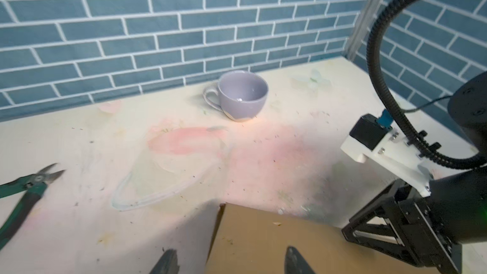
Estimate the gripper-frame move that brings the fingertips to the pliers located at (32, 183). left 34.3 cm, down 15.8 cm, forward 23.0 cm
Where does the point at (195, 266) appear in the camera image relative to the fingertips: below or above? below
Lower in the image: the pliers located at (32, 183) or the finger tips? the finger tips
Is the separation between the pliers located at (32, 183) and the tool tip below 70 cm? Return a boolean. true
